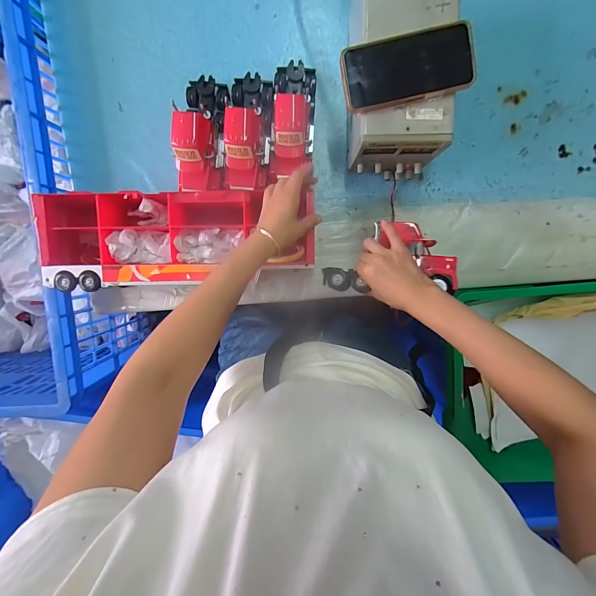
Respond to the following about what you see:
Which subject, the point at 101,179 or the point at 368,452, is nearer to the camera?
the point at 368,452

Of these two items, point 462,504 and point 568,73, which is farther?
point 568,73

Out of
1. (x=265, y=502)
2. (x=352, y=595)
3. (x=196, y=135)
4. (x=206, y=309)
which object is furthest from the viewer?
(x=196, y=135)

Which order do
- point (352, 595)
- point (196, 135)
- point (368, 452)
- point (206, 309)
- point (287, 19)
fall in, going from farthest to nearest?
point (287, 19) → point (196, 135) → point (206, 309) → point (368, 452) → point (352, 595)

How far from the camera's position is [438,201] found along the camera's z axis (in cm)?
58.1

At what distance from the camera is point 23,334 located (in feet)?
2.891

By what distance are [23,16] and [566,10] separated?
36.51 inches

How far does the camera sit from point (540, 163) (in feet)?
1.866

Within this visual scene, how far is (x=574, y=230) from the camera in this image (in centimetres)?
57.9

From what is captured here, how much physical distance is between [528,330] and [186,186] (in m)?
0.687

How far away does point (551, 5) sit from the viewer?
1.766 feet

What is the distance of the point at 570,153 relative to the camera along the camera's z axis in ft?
1.852

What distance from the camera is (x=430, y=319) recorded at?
16.16 inches

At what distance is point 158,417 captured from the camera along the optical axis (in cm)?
29.8

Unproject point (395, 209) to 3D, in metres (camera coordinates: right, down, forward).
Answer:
(0.181, -0.165, 0.580)

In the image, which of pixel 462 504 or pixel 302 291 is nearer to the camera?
pixel 462 504

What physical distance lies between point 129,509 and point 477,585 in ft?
0.617

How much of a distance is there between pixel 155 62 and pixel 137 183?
0.710ft

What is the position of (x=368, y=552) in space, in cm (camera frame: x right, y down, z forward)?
(3.6, 13.0, 15.9)

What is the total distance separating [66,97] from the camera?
56.9cm

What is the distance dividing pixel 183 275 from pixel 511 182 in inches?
24.13

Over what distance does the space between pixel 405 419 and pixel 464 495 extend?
61mm

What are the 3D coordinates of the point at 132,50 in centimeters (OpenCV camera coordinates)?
(-30.0, -44.9, 56.3)
